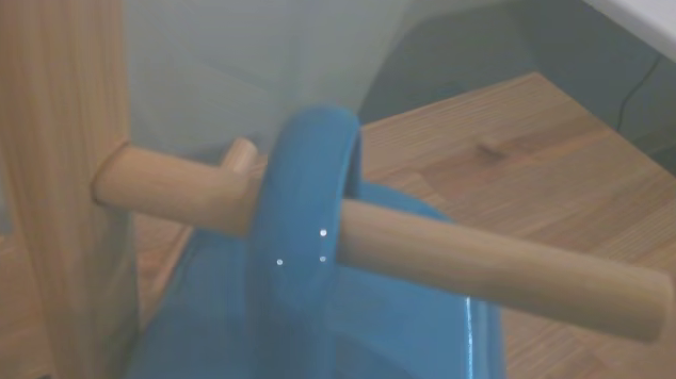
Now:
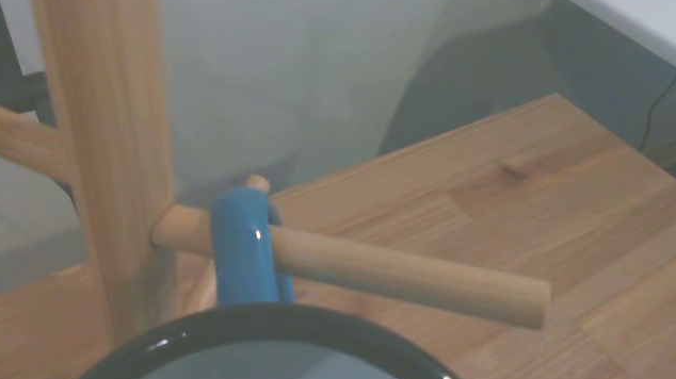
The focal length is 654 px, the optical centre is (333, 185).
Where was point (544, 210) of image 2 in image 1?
[521, 192]
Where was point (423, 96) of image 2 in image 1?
[396, 77]
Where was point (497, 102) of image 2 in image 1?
[471, 88]
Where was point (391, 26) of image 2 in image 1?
[365, 0]
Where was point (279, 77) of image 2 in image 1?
[245, 48]
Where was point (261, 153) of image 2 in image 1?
[224, 130]
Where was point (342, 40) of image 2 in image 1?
[313, 13]
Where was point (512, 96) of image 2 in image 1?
[486, 82]
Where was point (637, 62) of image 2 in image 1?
[612, 53]
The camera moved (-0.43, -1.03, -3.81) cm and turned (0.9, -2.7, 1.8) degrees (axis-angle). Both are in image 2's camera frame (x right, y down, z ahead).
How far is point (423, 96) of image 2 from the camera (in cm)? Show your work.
Match in image 1: (396, 77)
Lens distortion: small
Corrected for the turn = (396, 77) rotated by (-0.9, 2.7, -1.8) degrees = (424, 85)
Parallax in y = 85 − 96 = -11 px
Pixels from centre = 85 − 185 = -100 px
Depth = (focal length × move down − pixels from centre × move ahead) / parallax = (654 × (-1.03) − (-100) × (-3.81)) / (-11) = (-673.62 − 381) / (-11) = -1054.62 / (-11) = 95.9 cm
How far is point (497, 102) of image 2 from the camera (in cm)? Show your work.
Match in image 1: (471, 88)
Lens distortion: small
Corrected for the turn = (471, 88) rotated by (-0.9, 2.7, -1.8) degrees = (500, 93)
Parallax in y = 93 − 102 = -9 px, too small to triangulate
Depth by eye ≈ 108.6 cm
